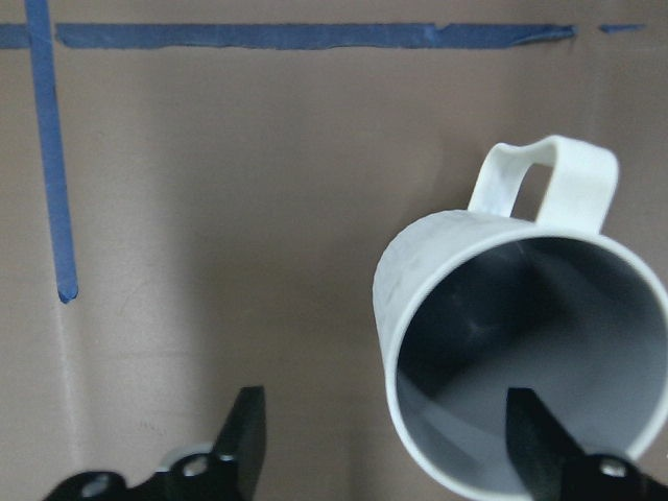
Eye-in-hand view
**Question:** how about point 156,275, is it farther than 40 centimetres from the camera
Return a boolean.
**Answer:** False

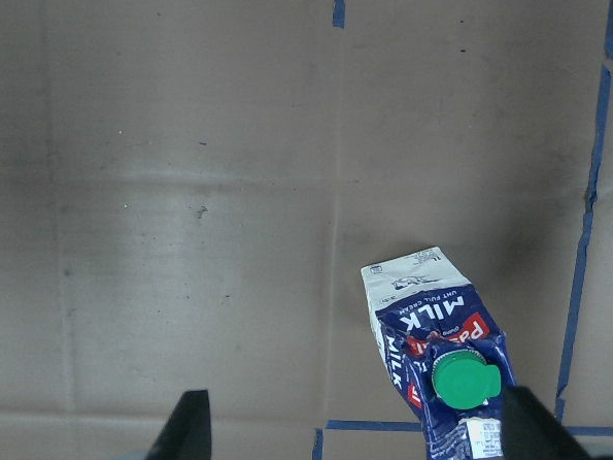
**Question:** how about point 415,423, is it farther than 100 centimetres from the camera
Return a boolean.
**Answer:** False

